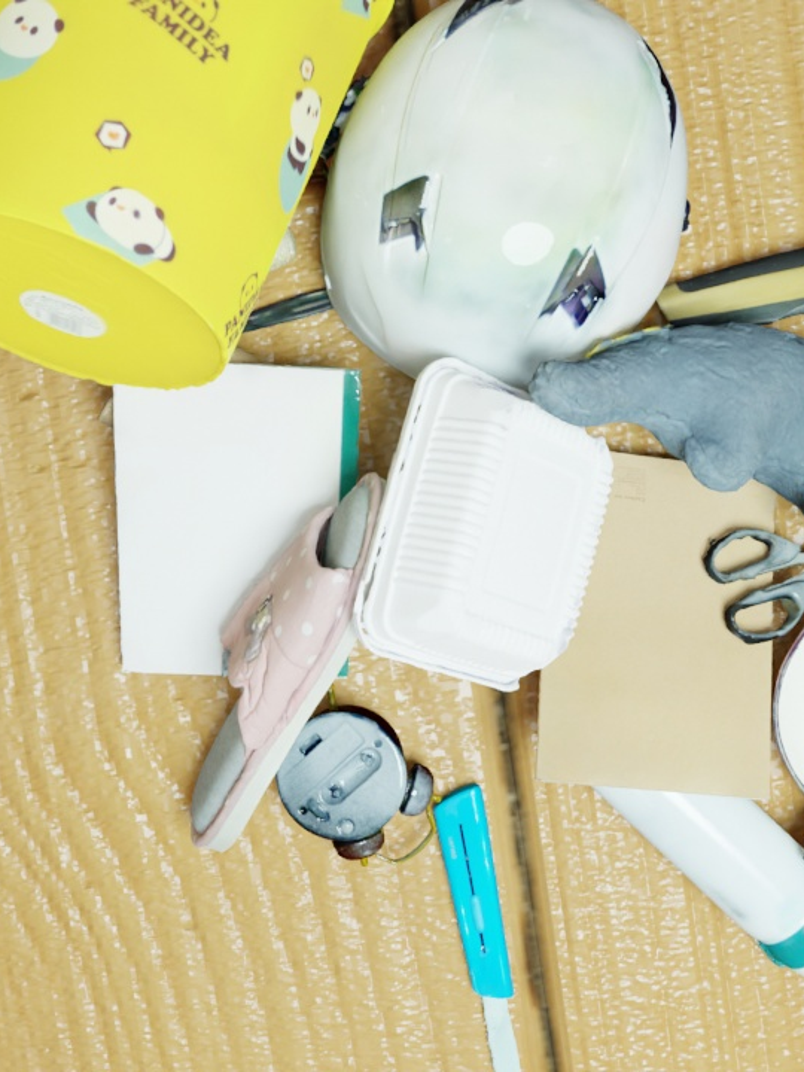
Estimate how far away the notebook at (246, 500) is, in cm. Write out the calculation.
Opposite edges: (222, 373), (222, 673)
True span across the view: about 18.9 cm
Span in the image = 673 - 373 = 300 px
Focal length: about 1370 px
Distance from the camera = focal length * true span / span in the image = 1370 * 18.9 / 300 = 86.3 cm
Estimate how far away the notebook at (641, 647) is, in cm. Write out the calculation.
Opposite edges: (657, 457), (657, 790)
True span across the view: about 20.7 cm
Span in the image = 790 - 457 = 333 px
Distance from the camera = focal length * true span / span in the image = 1370 * 20.7 / 333 = 85.2 cm
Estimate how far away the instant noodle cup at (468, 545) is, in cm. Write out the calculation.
Opposite edges: (525, 398), (447, 675)
True span across the view: about 16.3 cm
Span in the image = sqrt((525 - 447)^2 + (675 - 398)^2) = 288 px
Distance from the camera = focal length * true span / span in the image = 1370 * 16.3 / 288 = 77.5 cm
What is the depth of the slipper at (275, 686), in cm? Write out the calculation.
Opposite edges: (382, 488), (191, 801)
True span across the view: about 22.3 cm
Span in the image = sqrt((382 - 191)^2 + (801 - 488)^2) = 367 px
Distance from the camera = focal length * true span / span in the image = 1370 * 22.3 / 367 = 83.2 cm
